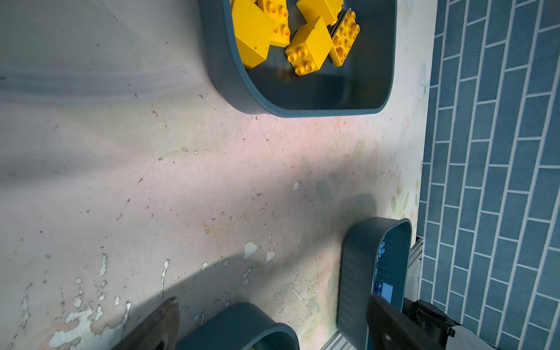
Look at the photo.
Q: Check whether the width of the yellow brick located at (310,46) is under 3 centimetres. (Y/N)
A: N
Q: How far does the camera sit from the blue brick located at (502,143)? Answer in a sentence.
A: In this image, the depth of the blue brick located at (502,143) is roughly 53.8 centimetres.
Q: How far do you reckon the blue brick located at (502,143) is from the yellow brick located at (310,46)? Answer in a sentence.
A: Between the blue brick located at (502,143) and the yellow brick located at (310,46), the distance is 67.3 centimetres.
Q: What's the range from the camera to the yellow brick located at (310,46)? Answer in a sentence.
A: The camera sees the yellow brick located at (310,46) at a depth of 21.0 centimetres.
